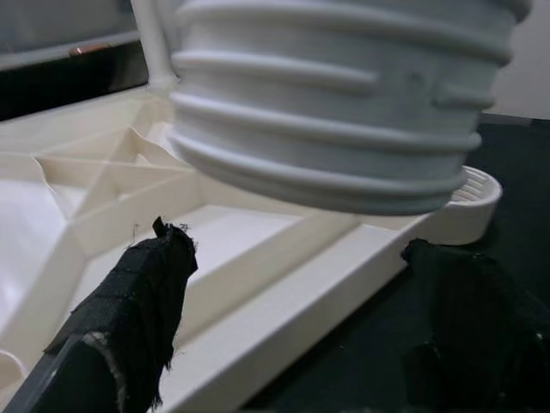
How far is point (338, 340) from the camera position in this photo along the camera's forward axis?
0.489 ft

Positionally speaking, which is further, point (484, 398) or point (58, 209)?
point (58, 209)

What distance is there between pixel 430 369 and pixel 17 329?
0.510 feet

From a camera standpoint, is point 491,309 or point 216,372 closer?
point 491,309

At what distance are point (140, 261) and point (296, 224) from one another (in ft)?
0.428

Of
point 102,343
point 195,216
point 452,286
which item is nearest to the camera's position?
point 102,343

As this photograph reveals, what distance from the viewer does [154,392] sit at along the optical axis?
0.233ft

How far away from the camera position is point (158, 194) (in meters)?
0.249

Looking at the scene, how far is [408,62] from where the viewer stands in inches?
2.68

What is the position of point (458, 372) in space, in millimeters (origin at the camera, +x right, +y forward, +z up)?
(41, 78, -37)

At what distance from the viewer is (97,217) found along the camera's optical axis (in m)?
0.227

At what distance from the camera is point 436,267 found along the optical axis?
3.57 inches

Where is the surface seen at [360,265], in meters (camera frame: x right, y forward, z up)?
(0.037, 0.154, -0.026)

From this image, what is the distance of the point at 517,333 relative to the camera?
62 mm

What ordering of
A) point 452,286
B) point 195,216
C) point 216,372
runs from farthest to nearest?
1. point 195,216
2. point 216,372
3. point 452,286

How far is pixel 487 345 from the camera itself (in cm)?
7.0

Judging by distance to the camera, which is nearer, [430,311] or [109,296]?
[109,296]

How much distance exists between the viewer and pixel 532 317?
0.204 feet

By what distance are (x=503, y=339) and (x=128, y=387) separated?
0.070 m

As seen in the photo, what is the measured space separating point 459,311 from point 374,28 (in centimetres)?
6.4

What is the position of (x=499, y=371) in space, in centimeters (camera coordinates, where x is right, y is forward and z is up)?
(4.3, 6.6, -3.1)

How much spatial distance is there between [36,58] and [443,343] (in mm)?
631

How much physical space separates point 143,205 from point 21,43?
17.85 inches
